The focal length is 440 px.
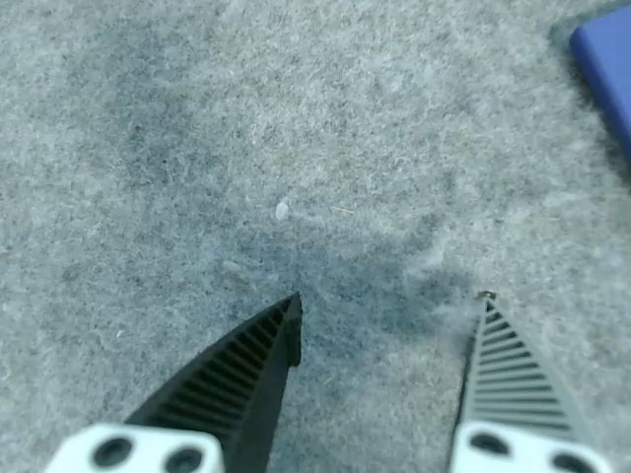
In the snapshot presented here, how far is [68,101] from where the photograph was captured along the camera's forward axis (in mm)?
172

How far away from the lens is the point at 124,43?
17.0cm

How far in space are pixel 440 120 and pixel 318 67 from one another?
45 millimetres

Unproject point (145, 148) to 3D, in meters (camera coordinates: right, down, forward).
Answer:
(-0.062, -0.033, 0.162)

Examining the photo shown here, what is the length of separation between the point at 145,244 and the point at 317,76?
0.275 feet

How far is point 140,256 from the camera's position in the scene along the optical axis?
157 millimetres

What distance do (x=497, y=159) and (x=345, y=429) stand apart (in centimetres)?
9.4

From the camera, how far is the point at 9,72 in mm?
180

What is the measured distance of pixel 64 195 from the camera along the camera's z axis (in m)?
0.167

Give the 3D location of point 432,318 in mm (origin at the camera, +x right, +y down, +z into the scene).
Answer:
(35, 24, 134)

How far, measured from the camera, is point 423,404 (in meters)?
0.131

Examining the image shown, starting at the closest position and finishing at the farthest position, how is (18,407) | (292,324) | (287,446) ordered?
1. (292,324)
2. (287,446)
3. (18,407)

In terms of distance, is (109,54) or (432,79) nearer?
(432,79)

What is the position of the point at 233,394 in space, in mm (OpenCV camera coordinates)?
(-17, 32, 93)

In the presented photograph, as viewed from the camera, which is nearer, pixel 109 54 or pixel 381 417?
pixel 381 417

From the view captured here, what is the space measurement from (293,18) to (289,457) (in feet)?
0.477

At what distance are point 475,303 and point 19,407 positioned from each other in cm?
16.2

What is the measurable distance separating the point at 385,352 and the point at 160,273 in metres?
0.081

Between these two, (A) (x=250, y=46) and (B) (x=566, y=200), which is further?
(A) (x=250, y=46)

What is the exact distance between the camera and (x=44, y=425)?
15.7 cm

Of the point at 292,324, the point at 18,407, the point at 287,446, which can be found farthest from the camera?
the point at 18,407

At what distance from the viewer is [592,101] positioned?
0.431ft

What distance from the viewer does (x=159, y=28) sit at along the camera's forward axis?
0.549ft
